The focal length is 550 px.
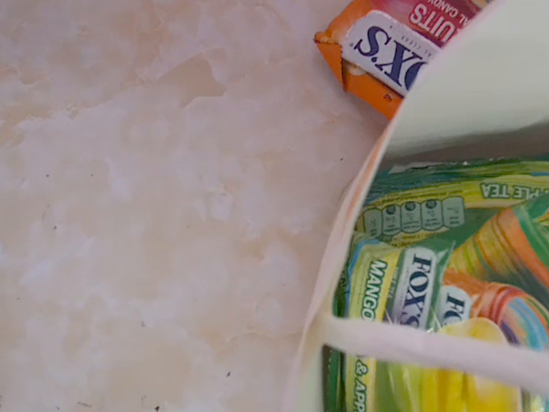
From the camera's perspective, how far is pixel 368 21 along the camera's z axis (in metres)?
0.34

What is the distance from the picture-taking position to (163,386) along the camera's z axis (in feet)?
1.08

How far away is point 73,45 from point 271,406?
0.25m

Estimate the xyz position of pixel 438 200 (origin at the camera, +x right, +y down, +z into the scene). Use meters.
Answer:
(0.056, -0.001, 0.184)

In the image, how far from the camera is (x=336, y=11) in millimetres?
368

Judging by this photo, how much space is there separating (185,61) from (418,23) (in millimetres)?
147

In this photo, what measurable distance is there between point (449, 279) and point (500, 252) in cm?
1.8

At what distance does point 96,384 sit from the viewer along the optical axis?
33.3 cm

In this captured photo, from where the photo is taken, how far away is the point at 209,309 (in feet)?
1.11

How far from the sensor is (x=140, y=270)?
13.59 inches

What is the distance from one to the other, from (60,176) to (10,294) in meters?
0.07

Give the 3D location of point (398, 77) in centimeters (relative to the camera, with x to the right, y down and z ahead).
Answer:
(7.3, -6.9, 32.5)

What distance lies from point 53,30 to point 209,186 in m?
0.14

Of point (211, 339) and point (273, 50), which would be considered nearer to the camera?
point (211, 339)

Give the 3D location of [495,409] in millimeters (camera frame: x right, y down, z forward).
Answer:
(67, 58, 157)

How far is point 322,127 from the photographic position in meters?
0.35

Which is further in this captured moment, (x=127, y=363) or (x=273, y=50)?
(x=273, y=50)

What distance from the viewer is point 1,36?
1.244ft

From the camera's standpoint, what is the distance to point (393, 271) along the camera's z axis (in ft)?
0.56

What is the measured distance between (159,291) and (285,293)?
0.253 ft
